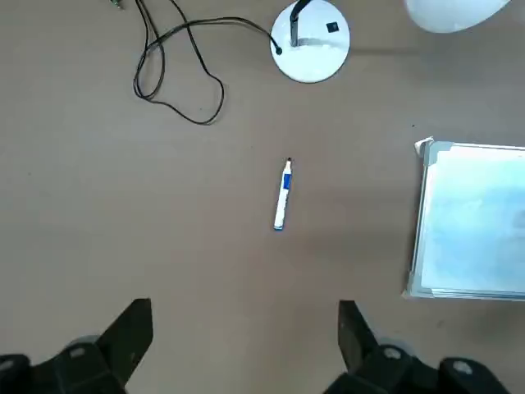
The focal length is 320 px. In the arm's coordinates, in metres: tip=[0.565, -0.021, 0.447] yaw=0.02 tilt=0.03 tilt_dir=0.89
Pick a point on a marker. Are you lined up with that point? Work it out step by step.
Marker: at (281, 194)
Going straight down, the gripper lands at: (259, 203)
Gap right in the image ≈ 0.041 m
Gap up in the image ≈ 0.017 m
Image right, in the arm's axes = (cos(yaw), sin(yaw)) = (cos(0.02), sin(0.02)) = (1.000, 0.020)
Image up, in the arm's axes = (-sin(yaw), cos(yaw)) = (-0.020, 1.000)
Move = gap right * image right + gap up * image up = 0.041 * (1.000, 0.020) + 0.017 * (-0.020, 1.000) = (0.041, 0.018) m
Target = tip + move = (0.565, -0.021) + (0.041, 0.018) = (0.606, -0.003) m
Distance to move = sqrt(0.041^2 + 0.018^2) = 0.045 m
Lined up (within 0.02 m)? 0.045 >= 0.02, so no
